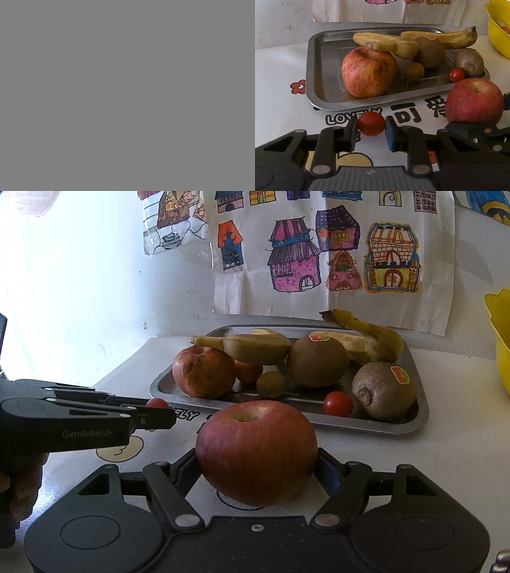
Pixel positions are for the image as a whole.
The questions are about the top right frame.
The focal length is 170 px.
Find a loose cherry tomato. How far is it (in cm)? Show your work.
Position in the image: (371, 123)
Edge pixels: (371, 111), (371, 136)
Size in the image = 136 - 111 = 25 px
Actual size ≈ 2.3 cm
Depth = focal length × actual size / size in the image = 170 × 2.3 / 25 = 15.6 cm
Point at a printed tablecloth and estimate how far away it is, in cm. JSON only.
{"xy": [262, 103], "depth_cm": 19.0}
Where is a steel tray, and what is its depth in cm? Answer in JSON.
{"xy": [315, 80], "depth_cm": 21.7}
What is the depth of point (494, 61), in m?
0.322
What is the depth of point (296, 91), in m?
0.215
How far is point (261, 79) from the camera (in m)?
0.227
